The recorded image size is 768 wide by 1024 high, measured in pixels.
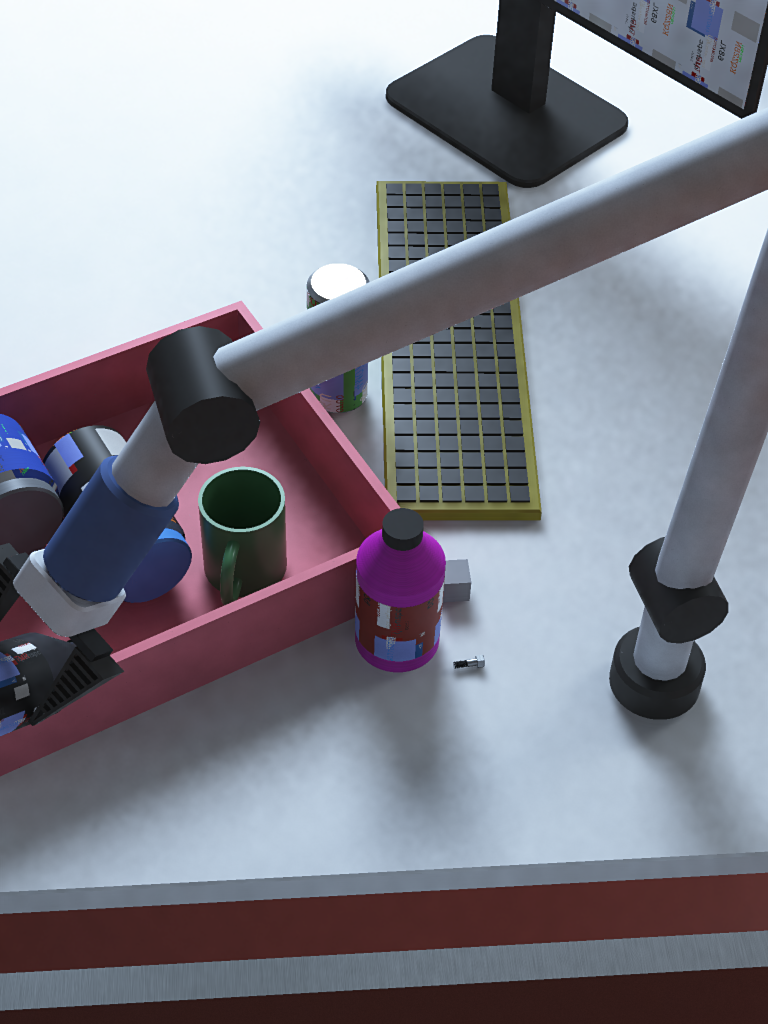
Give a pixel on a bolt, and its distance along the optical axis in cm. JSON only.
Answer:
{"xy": [470, 662], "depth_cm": 132.2}

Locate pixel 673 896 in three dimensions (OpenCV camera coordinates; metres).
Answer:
(0.350, 0.465, 2.058)

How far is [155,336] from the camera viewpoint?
1.45 metres

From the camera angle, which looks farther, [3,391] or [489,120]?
[489,120]

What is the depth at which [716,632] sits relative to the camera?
1.36 metres

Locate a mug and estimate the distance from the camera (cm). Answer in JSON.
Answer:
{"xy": [242, 550], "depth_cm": 131.8}

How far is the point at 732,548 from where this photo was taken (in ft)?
4.63

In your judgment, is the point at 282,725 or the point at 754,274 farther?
the point at 282,725

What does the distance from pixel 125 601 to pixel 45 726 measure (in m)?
0.14

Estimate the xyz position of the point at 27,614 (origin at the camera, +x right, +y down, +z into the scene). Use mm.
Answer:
(-282, 81, 1346)

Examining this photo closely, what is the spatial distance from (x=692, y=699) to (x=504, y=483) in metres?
0.25

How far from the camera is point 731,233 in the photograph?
5.493ft

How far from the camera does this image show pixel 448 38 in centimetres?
187.8

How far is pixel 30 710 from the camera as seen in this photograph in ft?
3.51

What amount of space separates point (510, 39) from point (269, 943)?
1.06 meters

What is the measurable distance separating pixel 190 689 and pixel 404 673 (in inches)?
6.52

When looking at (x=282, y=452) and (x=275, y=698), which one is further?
(x=282, y=452)

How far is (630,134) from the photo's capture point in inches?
69.83

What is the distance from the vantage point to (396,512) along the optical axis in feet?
4.08
